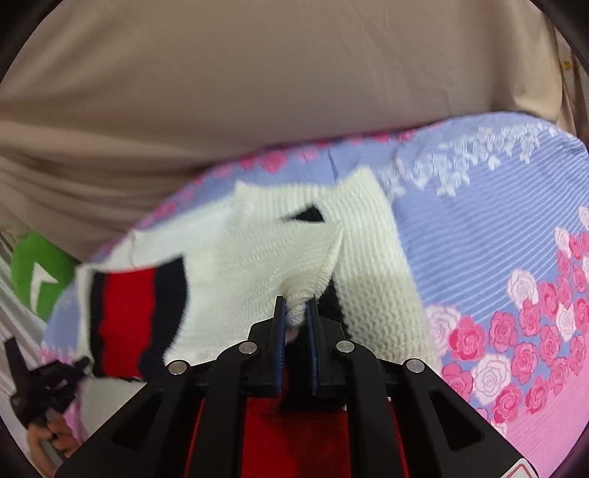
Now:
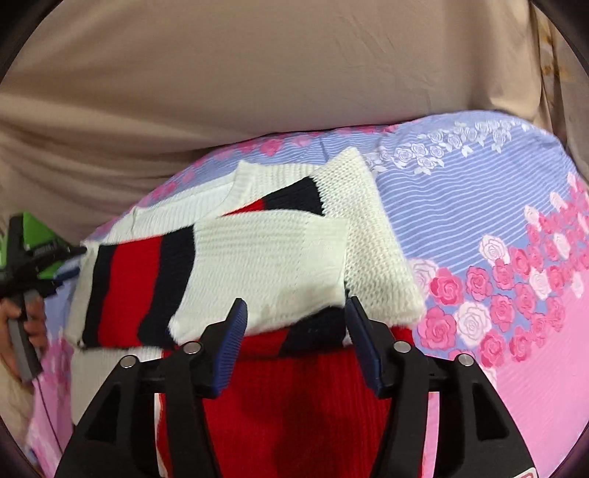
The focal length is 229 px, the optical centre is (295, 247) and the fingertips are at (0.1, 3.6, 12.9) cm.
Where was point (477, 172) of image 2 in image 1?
[506, 189]
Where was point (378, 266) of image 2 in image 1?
[390, 316]
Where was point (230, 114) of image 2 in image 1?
[225, 128]
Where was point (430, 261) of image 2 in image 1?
[451, 309]
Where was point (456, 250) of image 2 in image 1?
[481, 293]
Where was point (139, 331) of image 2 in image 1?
[140, 365]
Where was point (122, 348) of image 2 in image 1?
[126, 379]
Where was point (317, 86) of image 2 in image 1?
[321, 91]
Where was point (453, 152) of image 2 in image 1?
[479, 165]
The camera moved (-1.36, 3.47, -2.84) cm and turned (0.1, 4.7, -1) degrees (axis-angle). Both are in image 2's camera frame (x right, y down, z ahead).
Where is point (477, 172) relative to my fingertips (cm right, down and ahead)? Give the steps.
In image 1: (506, 189)
Lens distortion: too large to triangulate
Depth by eye ~ 20.0 cm
Right of the camera ~ 21.9 cm
Down from the camera ~ -8.9 cm
From the fingertips = (right, down, depth) - fingertips = (21.9, -8.9, 20.0) - (0.1, 3.6, 12.9) = (21.8, -12.5, 7.1) cm
Between the fingers? no
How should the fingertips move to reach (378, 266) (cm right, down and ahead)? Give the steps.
In image 1: (390, 316)
Lens distortion: too large to triangulate
Depth by eye ~ 15.7 cm
Right of the camera ~ 6.0 cm
Down from the camera ~ 1.4 cm
From the fingertips = (right, down, depth) - fingertips = (6.0, 1.4, 15.7) - (0.1, 3.6, 12.9) = (5.9, -2.2, 2.8) cm
Between the fingers? no
